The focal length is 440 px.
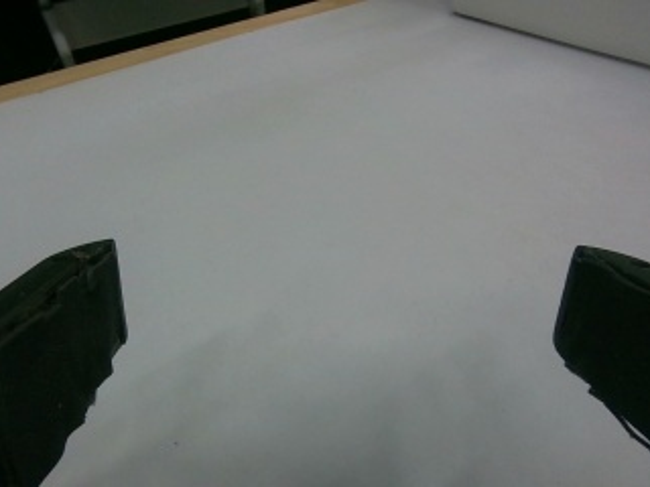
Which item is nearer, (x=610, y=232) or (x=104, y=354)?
(x=104, y=354)

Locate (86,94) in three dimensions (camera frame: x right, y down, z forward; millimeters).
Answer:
(-189, -118, 337)

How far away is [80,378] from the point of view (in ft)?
0.236

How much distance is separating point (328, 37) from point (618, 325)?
0.398 m

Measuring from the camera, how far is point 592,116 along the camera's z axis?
0.975 ft

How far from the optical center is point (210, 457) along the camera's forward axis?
14.0 centimetres

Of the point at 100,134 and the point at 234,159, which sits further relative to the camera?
the point at 100,134

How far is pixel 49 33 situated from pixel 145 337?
5.438ft

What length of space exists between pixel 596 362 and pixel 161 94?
1.101 feet

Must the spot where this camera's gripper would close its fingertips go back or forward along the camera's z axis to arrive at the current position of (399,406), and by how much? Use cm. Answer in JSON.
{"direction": "forward", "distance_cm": 3.9}

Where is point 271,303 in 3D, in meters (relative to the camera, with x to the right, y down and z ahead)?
(-0.023, 0.025, 0.185)

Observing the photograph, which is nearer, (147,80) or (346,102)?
(346,102)

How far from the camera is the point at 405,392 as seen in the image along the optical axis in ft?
0.513

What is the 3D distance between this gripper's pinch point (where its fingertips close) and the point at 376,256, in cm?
9.4

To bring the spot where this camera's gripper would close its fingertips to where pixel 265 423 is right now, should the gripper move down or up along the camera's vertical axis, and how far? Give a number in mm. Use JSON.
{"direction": "down", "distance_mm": 53}

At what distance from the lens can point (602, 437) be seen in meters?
0.146

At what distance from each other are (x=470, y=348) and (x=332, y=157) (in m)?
0.142

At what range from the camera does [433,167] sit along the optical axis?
0.256 m

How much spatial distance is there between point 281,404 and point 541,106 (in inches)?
10.60

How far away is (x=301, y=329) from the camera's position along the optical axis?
0.176m

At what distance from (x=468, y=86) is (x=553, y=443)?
0.860ft

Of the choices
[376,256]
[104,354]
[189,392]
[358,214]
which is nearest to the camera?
[104,354]

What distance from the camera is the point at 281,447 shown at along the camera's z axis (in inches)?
5.60

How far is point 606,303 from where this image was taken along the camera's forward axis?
0.080 m

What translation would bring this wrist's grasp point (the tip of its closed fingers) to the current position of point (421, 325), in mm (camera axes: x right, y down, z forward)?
(35, 25, 63)

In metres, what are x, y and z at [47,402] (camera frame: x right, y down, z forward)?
(-0.042, 0.024, 0.064)

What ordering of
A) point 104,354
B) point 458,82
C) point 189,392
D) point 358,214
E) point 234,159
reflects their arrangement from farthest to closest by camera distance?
1. point 458,82
2. point 234,159
3. point 358,214
4. point 189,392
5. point 104,354
